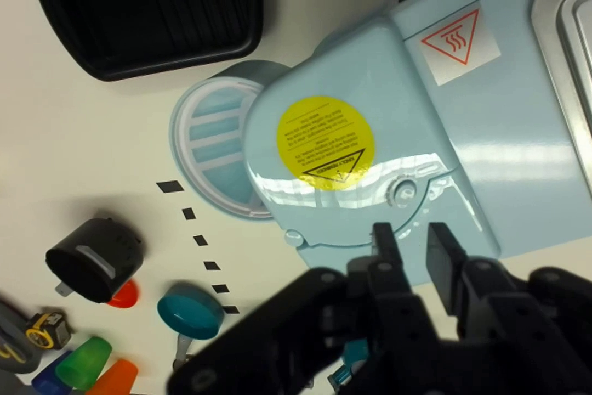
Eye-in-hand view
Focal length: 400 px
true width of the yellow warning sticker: 6 cm
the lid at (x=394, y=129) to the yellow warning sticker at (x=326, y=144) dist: 4 cm
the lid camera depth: 24 cm
